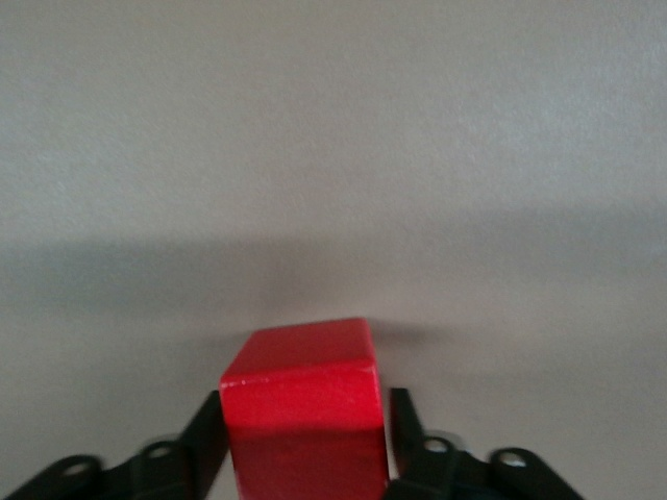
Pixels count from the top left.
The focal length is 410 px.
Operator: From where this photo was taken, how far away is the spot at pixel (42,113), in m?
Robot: Around 0.151 metres.
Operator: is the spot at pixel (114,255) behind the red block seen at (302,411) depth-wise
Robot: Yes.
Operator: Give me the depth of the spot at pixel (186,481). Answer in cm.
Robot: Around 9.5 centimetres.
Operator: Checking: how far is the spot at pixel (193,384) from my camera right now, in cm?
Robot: Around 16.6 centimetres.
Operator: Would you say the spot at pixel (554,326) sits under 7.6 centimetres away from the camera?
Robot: No.
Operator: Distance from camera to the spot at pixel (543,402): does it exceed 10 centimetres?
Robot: Yes.
